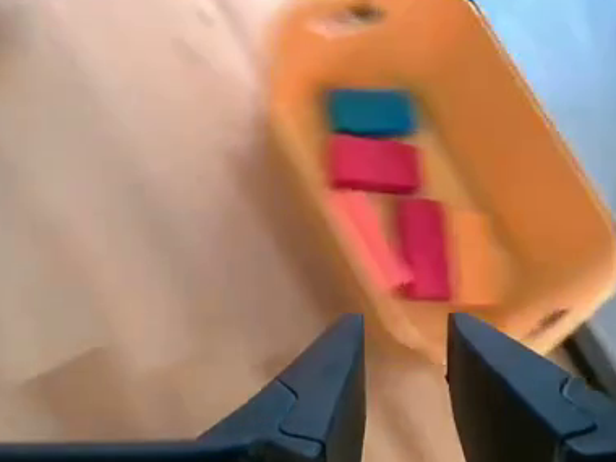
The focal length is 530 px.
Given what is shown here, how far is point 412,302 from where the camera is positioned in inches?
11.85

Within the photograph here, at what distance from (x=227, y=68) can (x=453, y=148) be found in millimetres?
150

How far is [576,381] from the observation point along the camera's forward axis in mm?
70

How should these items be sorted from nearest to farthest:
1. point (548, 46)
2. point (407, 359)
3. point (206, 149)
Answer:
point (407, 359), point (206, 149), point (548, 46)

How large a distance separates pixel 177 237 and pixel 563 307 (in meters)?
0.203

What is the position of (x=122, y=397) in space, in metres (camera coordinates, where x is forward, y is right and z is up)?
(0.240, -0.081, -0.074)

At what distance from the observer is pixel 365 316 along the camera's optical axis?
0.901ft

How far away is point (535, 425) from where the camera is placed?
0.060 meters

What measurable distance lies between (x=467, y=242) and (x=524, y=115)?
0.271 feet

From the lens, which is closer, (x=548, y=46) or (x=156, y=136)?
(x=156, y=136)

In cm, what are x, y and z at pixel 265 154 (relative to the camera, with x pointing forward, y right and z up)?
(30.5, -2.3, 4.3)

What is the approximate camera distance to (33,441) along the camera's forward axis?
0.759 feet

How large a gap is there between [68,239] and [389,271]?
6.37 inches

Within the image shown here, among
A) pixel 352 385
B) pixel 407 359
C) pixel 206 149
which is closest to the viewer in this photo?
pixel 352 385

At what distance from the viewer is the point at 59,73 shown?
0.934 ft

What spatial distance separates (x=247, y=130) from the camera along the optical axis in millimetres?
312

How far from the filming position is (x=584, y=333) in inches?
12.73

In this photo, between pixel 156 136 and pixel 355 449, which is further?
pixel 156 136

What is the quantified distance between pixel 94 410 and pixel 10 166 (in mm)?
120

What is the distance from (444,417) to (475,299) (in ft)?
0.236

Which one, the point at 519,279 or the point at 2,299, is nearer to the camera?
the point at 2,299

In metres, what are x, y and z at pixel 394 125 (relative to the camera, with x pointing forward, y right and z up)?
(0.329, 0.055, 0.066)

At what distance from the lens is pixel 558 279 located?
293mm
